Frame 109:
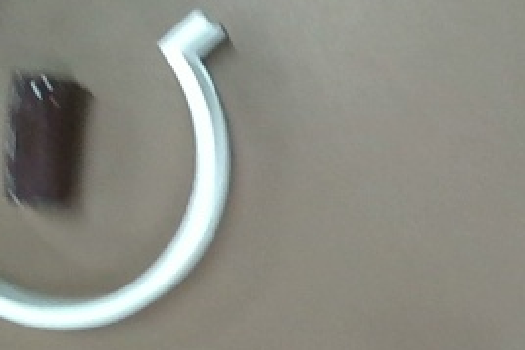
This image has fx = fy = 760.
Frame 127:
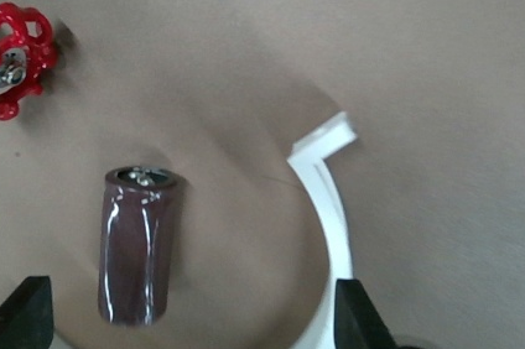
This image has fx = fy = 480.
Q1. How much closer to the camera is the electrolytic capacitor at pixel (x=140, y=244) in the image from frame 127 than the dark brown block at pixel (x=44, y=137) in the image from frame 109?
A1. 16 cm.

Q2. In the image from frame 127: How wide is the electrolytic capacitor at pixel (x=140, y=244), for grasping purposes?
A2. 3 cm.

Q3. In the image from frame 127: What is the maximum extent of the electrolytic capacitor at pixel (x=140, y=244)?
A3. 7 cm.

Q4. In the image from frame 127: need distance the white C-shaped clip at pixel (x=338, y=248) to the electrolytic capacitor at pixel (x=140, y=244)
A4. 8 cm.

